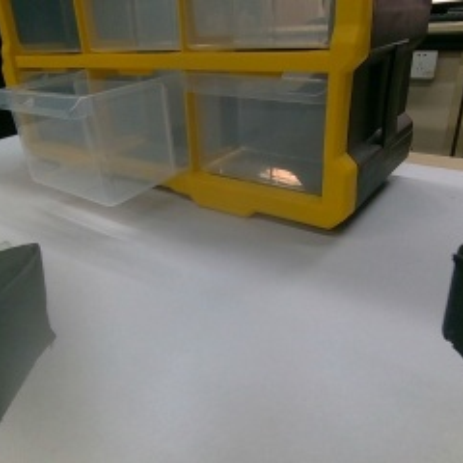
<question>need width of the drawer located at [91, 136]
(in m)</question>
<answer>The drawer located at [91, 136]: about 0.129 m.</answer>
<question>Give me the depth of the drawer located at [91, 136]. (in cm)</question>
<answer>About 28.0 cm from the camera.</answer>
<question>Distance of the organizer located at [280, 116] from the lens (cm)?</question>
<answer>28.9 cm, roughly.</answer>
